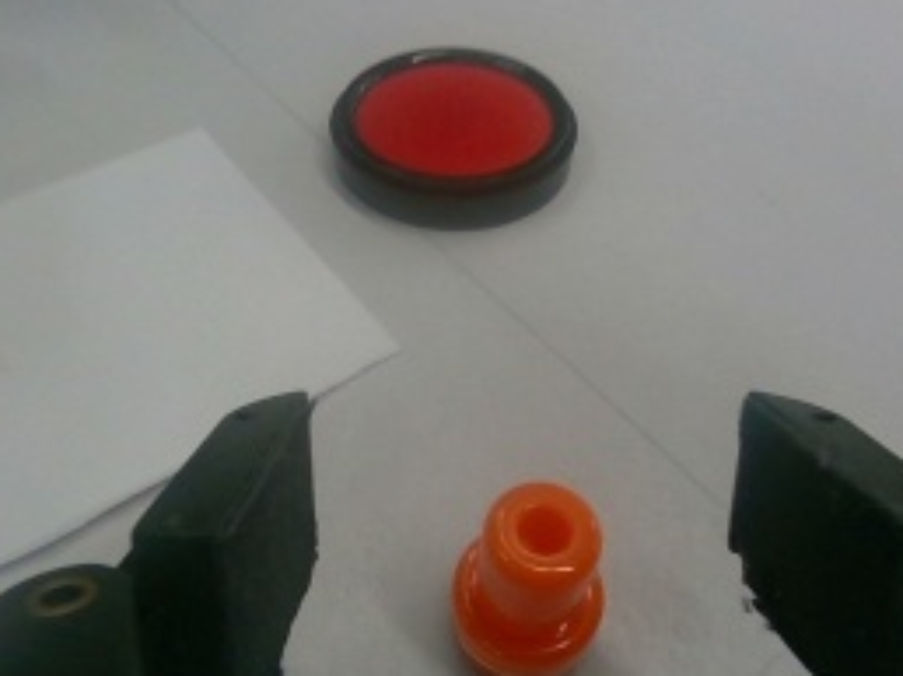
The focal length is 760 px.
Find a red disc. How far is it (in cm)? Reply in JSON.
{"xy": [449, 117], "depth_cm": 21.5}
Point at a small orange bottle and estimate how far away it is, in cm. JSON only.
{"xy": [526, 583], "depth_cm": 11.0}
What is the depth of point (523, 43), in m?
0.263
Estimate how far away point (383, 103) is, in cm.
21.8
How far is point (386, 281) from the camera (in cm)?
19.4
